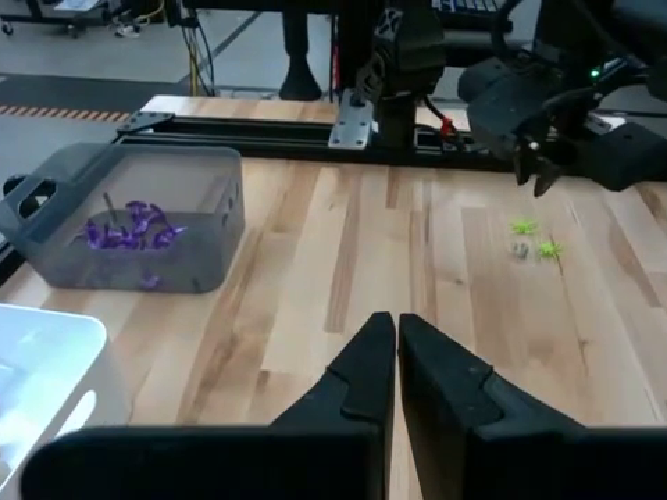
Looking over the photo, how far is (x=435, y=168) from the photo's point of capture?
1.898 ft

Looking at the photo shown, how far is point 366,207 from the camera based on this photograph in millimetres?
521

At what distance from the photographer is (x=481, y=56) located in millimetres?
779

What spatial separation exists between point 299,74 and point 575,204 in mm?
2346

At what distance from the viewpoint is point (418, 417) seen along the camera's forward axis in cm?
8.2

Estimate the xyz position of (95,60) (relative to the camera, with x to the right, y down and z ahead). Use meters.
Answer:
(-1.697, -1.353, 3.281)

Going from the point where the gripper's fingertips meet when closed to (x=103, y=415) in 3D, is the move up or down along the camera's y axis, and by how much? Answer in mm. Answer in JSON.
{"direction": "down", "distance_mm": 89}

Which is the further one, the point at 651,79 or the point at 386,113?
the point at 386,113

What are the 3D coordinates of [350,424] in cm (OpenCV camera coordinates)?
(0.2, 2.2, 5.8)

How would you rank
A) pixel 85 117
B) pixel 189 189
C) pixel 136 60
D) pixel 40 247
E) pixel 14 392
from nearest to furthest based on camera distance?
1. pixel 14 392
2. pixel 40 247
3. pixel 189 189
4. pixel 85 117
5. pixel 136 60

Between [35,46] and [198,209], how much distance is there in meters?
3.958

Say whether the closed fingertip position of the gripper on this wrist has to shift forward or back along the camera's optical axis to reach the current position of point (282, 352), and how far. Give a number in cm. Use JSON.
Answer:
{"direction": "forward", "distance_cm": 26.7}

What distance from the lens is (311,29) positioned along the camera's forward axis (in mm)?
2580

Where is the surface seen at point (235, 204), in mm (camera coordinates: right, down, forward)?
(-97, -45, 455)

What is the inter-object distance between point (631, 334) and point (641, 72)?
8.54 inches

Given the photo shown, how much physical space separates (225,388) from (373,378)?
307 millimetres

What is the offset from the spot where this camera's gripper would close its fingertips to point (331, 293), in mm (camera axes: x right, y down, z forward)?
(-17, 21, 314)

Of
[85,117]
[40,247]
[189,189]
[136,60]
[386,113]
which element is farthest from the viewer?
[136,60]

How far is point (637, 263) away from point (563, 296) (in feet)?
0.336

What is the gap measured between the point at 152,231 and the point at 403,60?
327mm

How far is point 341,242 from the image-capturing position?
0.477 meters

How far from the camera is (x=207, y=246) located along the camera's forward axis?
400 millimetres

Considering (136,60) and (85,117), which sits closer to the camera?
(85,117)

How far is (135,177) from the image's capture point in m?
0.526

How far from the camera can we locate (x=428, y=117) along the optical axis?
2.151 ft

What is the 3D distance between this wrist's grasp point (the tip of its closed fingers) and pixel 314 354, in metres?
0.273

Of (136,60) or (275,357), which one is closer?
(275,357)
